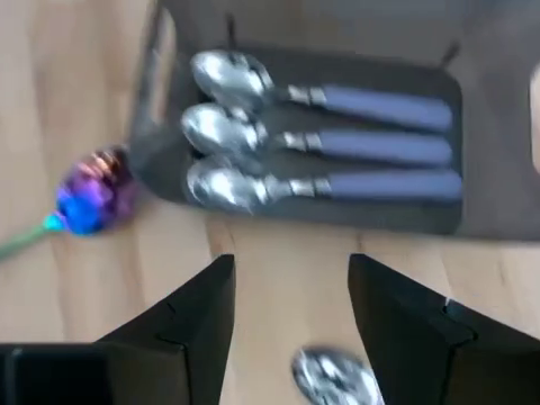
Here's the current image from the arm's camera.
- What's the distance from my viewpoint to the point at (215, 155) in centimetres? Roughly is fine. Just the number.
= 22
- Tell me how far it is between the point at (291, 272) and the point at (465, 116). Measure in centimetres. Roughly is fine. Just the number.
= 16
- The point at (465, 116) and the point at (308, 366): which of them is farther from the lens?
= point at (465, 116)
- How far is the point at (299, 52) from me, looking through this camera in centimetres? Roughly is fine. Just the number.
= 25
- Checking: how far is the point at (406, 173) from my camera right now in centimetres? Roughly is fine. Just the number.
= 23
- How far from the point at (299, 52) is the point at (308, 366) in centimetres? Roughly is fine. Just the number.
= 20
- Would you say the point at (291, 272) sits under 40 centimeters away from the camera? Write 1 for yes and 0 for no.
= 1
